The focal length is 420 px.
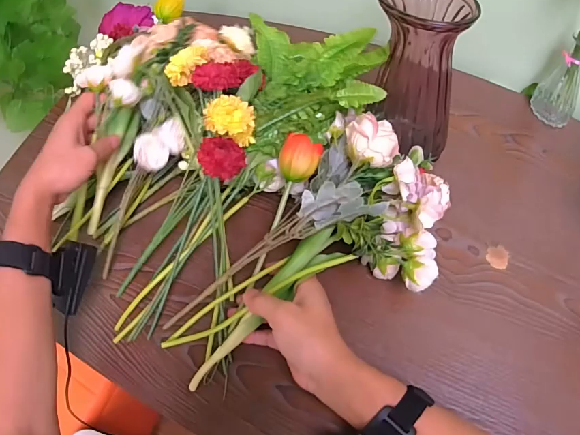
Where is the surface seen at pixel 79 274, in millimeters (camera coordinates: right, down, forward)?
(-198, 51, 357)

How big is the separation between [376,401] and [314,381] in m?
0.053

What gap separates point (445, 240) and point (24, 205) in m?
0.424

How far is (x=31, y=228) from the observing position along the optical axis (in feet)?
1.045

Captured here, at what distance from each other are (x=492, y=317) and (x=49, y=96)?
0.764 m

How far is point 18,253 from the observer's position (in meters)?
0.310

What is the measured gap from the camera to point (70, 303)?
13.84 inches

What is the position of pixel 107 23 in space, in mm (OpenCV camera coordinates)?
(-278, -305, 557)

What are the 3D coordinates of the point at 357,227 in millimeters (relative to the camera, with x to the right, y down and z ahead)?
(60, 9, 370)

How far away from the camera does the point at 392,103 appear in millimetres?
410

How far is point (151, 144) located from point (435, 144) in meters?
0.297

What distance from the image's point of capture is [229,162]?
1.179 ft

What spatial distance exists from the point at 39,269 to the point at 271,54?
1.000 feet

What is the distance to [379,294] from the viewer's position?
41.4 cm

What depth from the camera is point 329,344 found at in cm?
31.7

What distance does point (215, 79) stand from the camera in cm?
34.8

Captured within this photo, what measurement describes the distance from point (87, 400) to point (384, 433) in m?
0.638

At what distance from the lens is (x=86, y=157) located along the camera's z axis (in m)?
0.368
